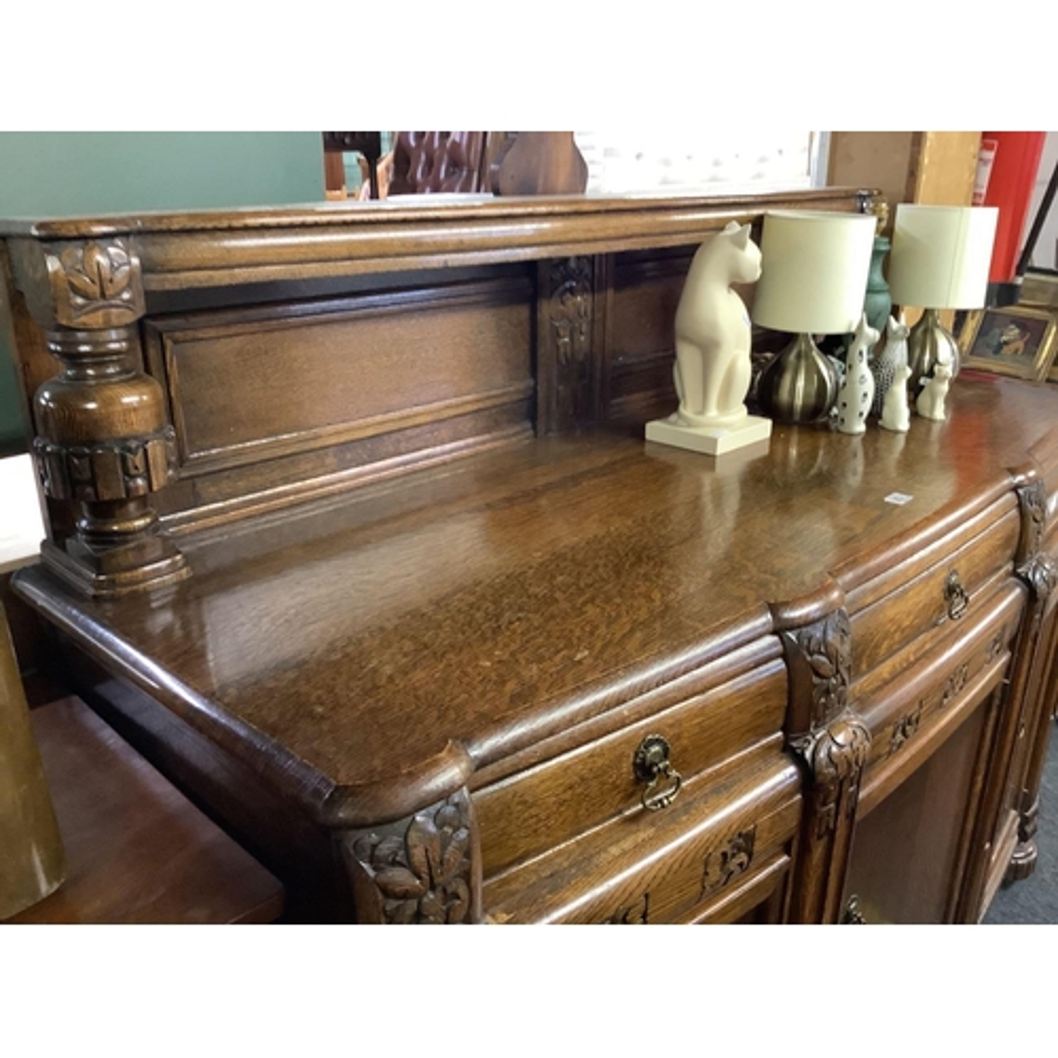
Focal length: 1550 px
Report the point-to-point distance between the carved oak column at (x=98, y=415) and the white ceramic cat figurine at (x=716, y=331). Report lengths in m.
=> 0.84 meters
Find the distance between the table lamp at (x=809, y=303) and the drawer front at (x=614, y=773). Report lengths in m.
=> 0.89 meters
What depth does the camera see the spot at (x=221, y=324) at? Report lengths in m.
=> 1.64 meters
depth of the table lamp at (x=809, y=303)
Report lengths in m.
=> 2.05 meters
I want to know how far the carved oak column at (x=98, y=415) is from the camera. Report lengths in m.
=> 1.44 meters
What's the camera's distance to the white ceramic cat figurine at (x=716, y=331)? Report lengths in m.
=> 1.97 meters
Measure how far the spot at (x=549, y=832) and the spot at (x=242, y=678) are from each other. Report lengths in m.
=> 0.30 meters
Is the drawer front at (x=614, y=773) less than 3 meters out from the lens?
=> Yes
